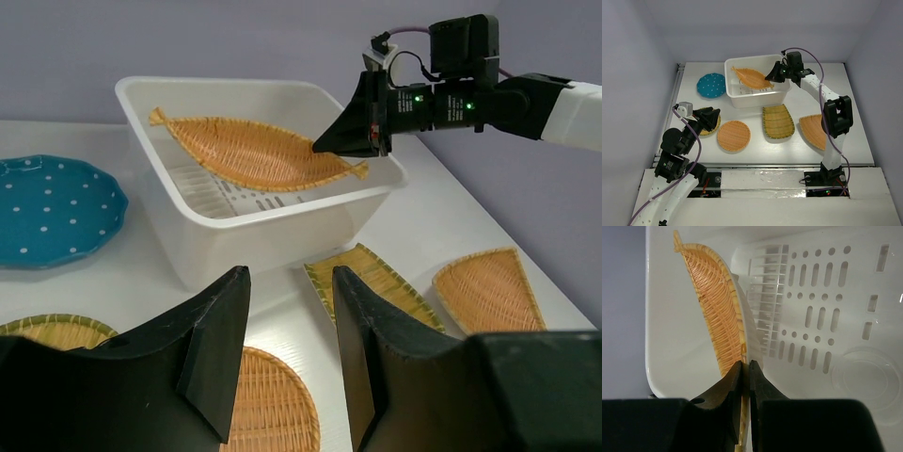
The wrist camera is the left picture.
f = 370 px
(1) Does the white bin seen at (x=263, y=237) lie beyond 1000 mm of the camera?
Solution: No.
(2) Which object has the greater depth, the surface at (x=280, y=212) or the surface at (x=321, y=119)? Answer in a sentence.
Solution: The surface at (x=321, y=119), it's more distant.
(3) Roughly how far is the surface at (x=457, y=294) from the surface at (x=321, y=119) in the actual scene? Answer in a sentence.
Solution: That's roughly 382 mm.
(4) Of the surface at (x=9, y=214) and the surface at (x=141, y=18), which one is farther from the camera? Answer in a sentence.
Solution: The surface at (x=141, y=18) sits farther back.
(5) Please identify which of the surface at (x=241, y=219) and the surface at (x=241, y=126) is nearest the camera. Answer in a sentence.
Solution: Pretty sure it's the surface at (x=241, y=219).
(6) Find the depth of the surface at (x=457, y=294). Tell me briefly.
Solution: Looks like 623 mm.
